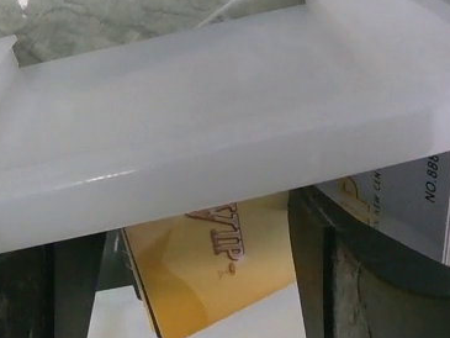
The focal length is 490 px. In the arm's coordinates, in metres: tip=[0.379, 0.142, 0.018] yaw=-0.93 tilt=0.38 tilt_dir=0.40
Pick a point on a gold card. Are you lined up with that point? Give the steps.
Gold card: pixel (210, 262)
Going straight down, the gripper lands at: (204, 162)
Gap right in the picture ≈ 0.000 m
Gap up in the picture ≈ -0.023 m
Picture right, in the arm's axes = (cos(yaw), sin(yaw)) = (cos(-0.93), sin(-0.93)) = (0.598, -0.802)
Picture up, in the arm's axes = (-sin(yaw), cos(yaw)) = (0.802, 0.598)
Move = gap right × picture right + gap up × picture up = 0.000 × (0.598, -0.802) + (-0.023) × (0.802, 0.598) = (-0.018, -0.014) m
Goal = tip + move = (0.379, 0.142) + (-0.018, -0.014) = (0.361, 0.128) m
Distance to move = √((-0.018)² + (-0.014)²) = 0.023 m
Lined up (within 0.02 m)? 0.023 ≥ 0.02, so no
